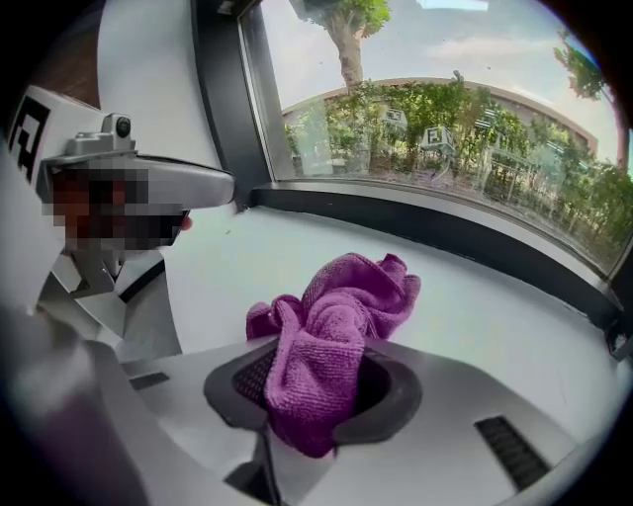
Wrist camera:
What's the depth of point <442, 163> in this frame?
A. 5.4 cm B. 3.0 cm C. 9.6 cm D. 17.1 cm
D

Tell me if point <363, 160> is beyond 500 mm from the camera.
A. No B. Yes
A

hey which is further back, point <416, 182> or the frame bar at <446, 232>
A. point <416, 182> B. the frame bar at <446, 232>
A

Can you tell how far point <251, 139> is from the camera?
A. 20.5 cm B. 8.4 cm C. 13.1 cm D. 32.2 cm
D

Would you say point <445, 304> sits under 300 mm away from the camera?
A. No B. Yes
B

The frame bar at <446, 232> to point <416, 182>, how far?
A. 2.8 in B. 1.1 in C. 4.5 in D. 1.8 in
C

